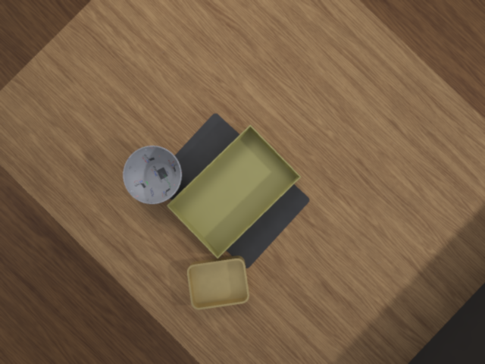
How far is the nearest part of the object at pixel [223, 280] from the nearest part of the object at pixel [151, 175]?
7.8 in
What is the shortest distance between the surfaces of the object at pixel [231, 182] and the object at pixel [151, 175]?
0.4 in
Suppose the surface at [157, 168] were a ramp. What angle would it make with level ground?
0 deg
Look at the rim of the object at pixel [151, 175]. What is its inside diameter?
6.1 in
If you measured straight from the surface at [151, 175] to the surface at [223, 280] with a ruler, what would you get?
14.8 in
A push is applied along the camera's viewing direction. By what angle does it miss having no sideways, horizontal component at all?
1 deg
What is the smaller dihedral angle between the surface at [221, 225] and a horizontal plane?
0 deg
